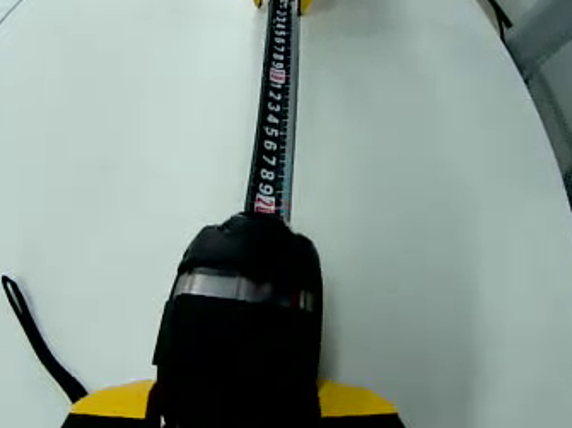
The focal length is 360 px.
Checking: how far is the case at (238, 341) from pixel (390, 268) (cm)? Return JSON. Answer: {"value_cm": 12.2}
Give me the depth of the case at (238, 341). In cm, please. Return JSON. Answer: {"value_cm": 8.5}
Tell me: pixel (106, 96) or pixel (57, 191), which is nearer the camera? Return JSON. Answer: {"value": "pixel (57, 191)"}
